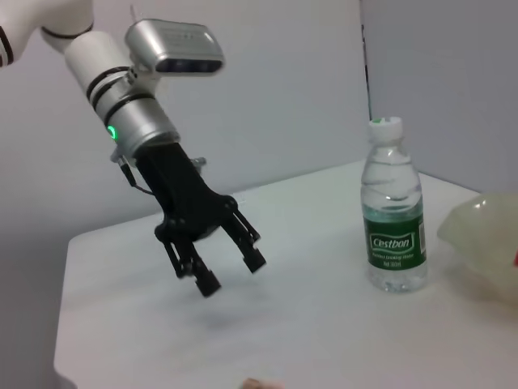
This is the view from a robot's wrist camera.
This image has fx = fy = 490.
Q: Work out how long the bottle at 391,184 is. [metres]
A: 0.182 m
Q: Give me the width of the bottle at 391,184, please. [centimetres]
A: 5.7 cm
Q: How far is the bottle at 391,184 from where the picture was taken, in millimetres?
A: 474 mm
